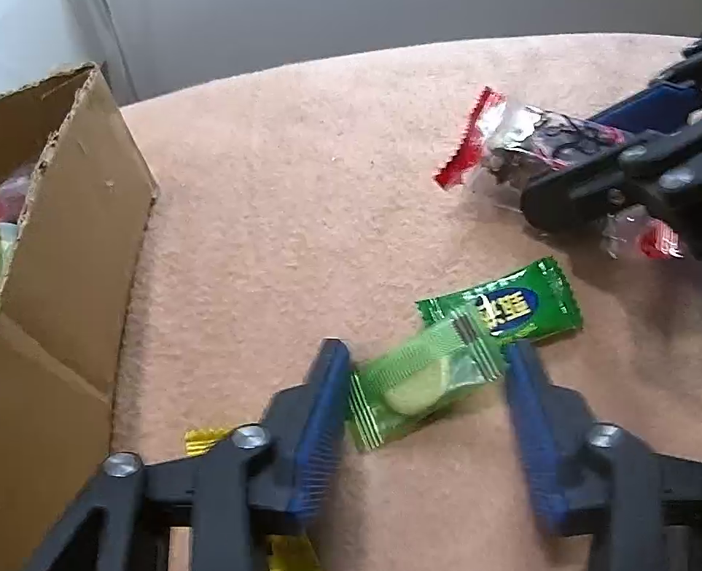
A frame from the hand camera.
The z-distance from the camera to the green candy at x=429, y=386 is 116 mm.
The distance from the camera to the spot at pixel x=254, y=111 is 200 mm.
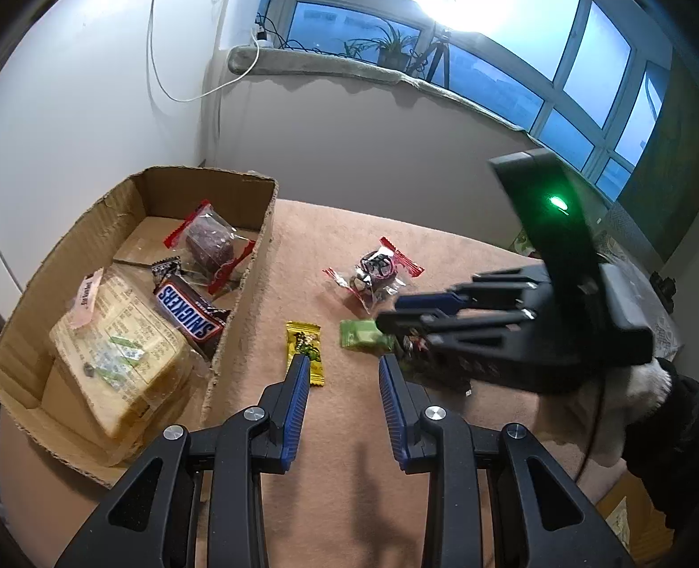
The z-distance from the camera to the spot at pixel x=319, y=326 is 218 mm.
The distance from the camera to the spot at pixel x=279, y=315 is 215 mm.
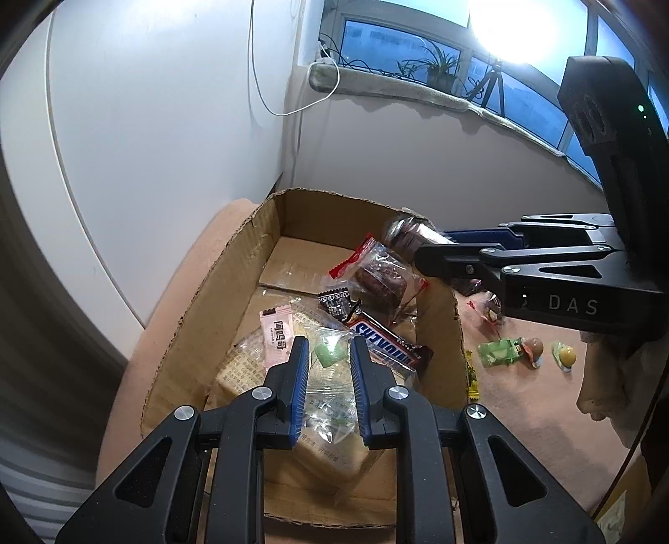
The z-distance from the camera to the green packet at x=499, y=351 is 213 mm.
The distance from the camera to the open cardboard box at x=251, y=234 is 218 mm.
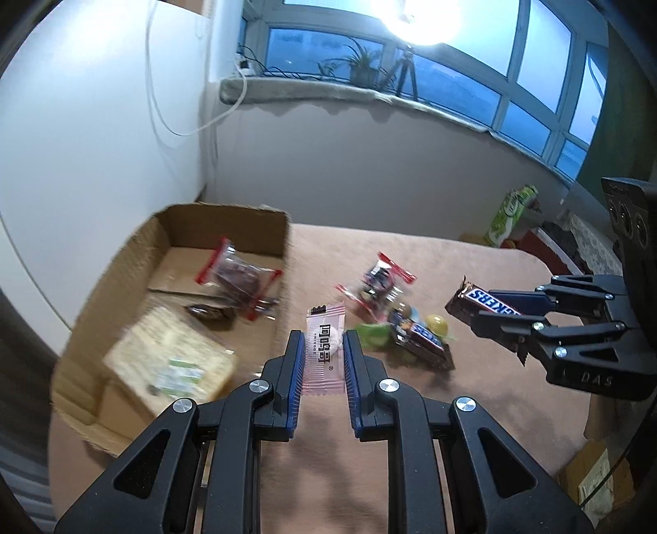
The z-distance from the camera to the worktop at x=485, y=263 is 380 mm.
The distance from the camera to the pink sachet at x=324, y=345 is 120 mm.
